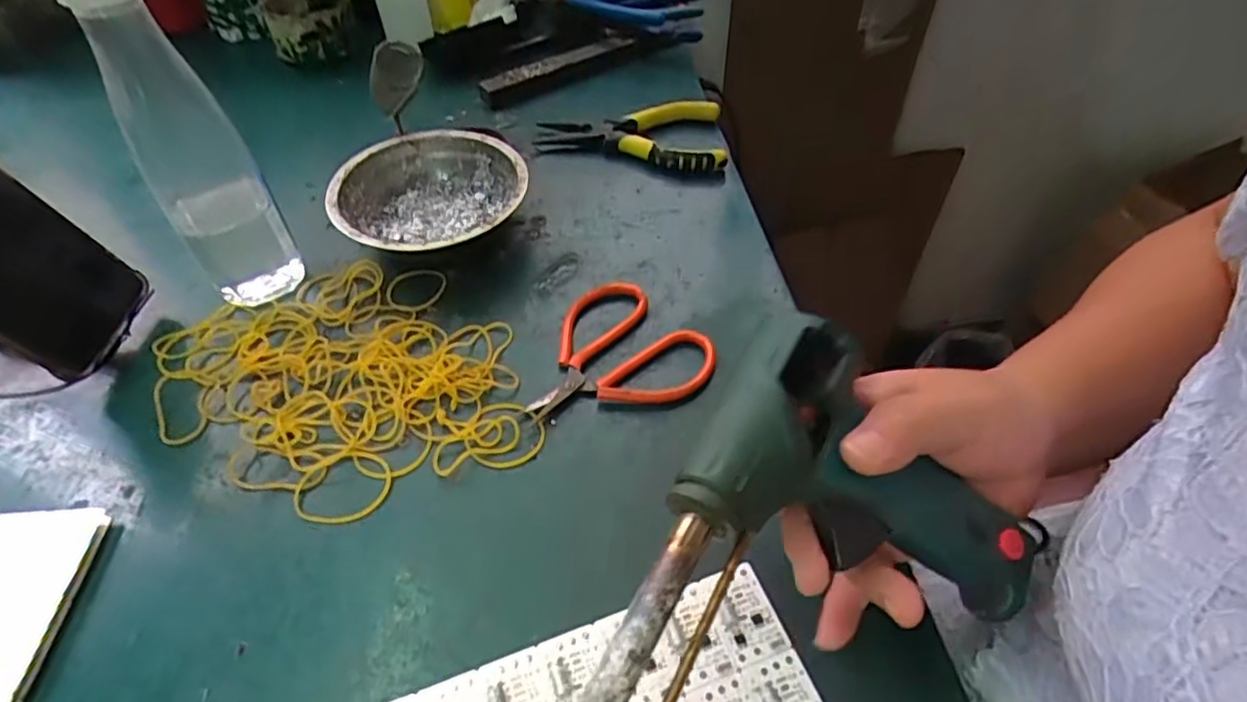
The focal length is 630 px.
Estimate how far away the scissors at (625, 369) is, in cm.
37.4
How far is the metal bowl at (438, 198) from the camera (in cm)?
43.3
